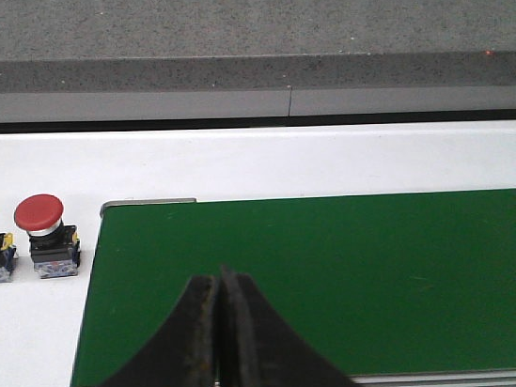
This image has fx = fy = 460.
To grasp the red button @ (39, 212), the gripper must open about 1.5 inches.
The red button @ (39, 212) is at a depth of 14.7 inches.
